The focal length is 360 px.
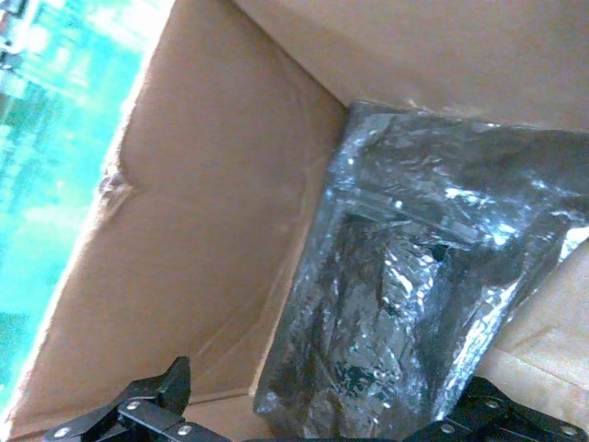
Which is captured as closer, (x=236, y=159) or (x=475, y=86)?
(x=475, y=86)

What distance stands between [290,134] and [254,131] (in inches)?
1.20

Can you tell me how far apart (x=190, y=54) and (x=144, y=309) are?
131mm

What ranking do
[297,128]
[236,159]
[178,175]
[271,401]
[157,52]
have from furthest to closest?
[271,401]
[297,128]
[236,159]
[178,175]
[157,52]

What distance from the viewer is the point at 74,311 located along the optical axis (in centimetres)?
16.6

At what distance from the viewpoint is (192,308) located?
216mm

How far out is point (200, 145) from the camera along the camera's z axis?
18.7 cm

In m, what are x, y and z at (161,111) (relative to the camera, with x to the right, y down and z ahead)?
(-0.060, -0.050, 0.166)

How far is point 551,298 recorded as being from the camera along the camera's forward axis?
182 mm

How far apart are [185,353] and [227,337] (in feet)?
0.10

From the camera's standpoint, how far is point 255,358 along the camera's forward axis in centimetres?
27.4

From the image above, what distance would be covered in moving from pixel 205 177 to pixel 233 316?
10.2 centimetres

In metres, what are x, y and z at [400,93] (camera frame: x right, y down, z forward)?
(0.064, -0.074, 0.211)

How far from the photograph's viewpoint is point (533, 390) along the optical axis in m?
0.18

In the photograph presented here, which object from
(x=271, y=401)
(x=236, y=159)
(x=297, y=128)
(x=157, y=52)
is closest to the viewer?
(x=157, y=52)

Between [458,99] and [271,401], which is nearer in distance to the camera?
[458,99]

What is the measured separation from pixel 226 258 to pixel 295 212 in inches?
2.46

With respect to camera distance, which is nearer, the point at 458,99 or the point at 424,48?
the point at 424,48

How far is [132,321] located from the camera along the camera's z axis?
0.19m

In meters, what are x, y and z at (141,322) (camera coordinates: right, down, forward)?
(-0.081, 0.055, 0.193)

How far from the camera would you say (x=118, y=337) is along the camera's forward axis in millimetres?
186

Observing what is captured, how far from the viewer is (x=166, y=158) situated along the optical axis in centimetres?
17.5

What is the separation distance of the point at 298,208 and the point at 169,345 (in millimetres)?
122
